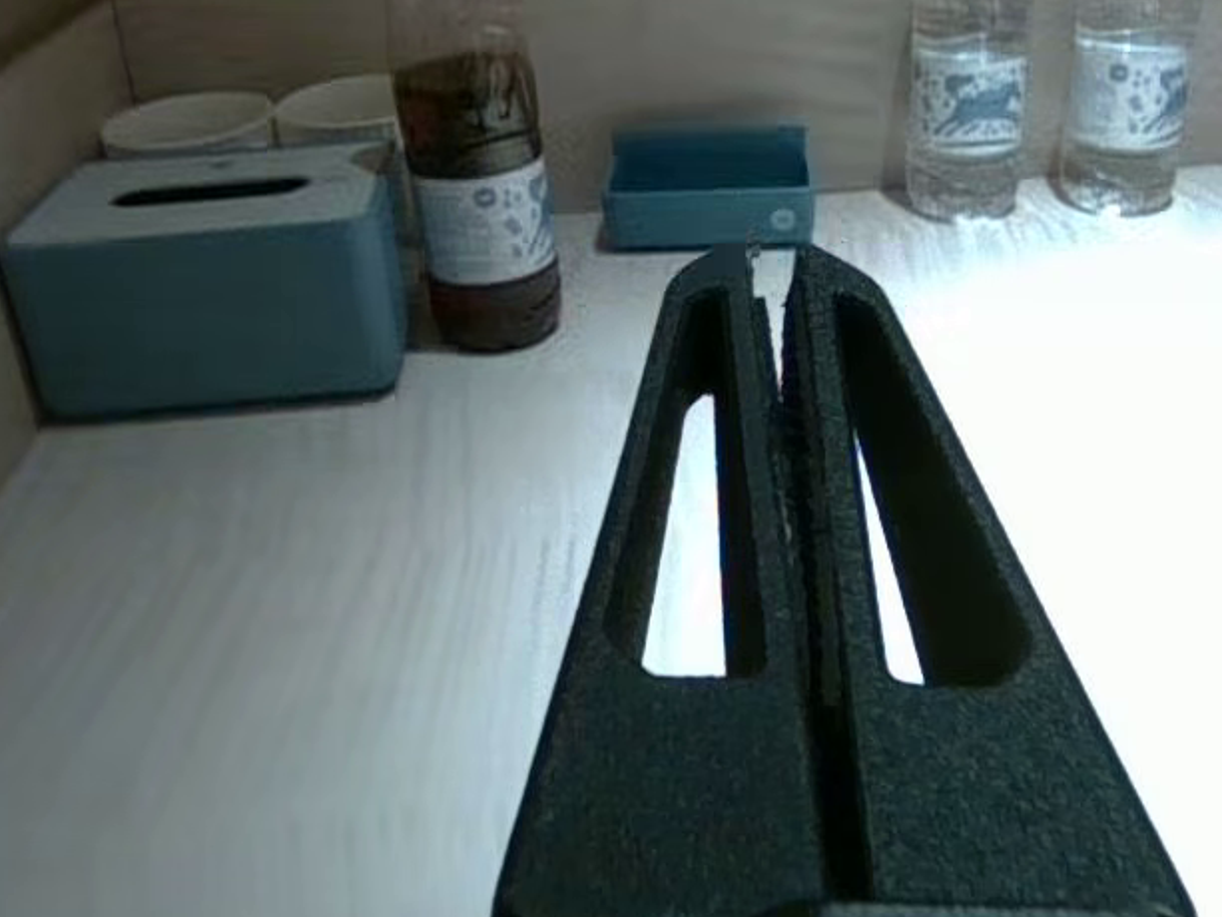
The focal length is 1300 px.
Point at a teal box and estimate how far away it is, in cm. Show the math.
Position in the image: (202, 270)
Edge pixels: (8, 298), (397, 263)
Size in pixels = sqrt((397 - 8)^2 + (298 - 263)^2) = 391 px
Real size ≈ 16.8 cm
Distance = focal length * real size / size in pixels = 1300 * 16.8 / 391 = 55.9 cm
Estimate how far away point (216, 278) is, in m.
0.560
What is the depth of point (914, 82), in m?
0.721
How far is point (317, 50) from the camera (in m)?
0.726
